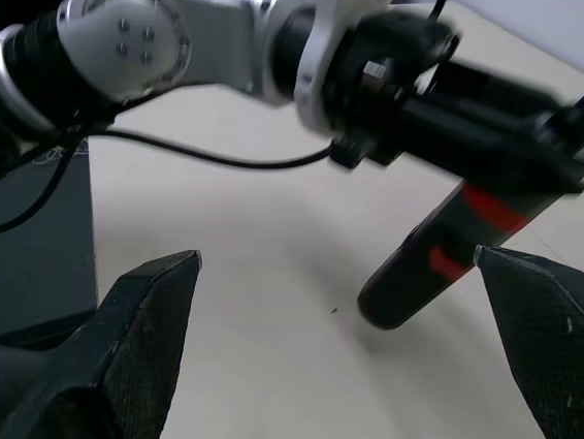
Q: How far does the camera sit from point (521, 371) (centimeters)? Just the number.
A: 8.1
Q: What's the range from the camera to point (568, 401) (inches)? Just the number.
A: 2.6
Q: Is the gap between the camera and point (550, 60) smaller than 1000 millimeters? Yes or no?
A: yes
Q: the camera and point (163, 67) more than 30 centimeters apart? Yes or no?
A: no
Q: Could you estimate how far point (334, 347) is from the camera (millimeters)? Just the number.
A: 282
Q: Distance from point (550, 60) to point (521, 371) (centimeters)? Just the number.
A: 83.9
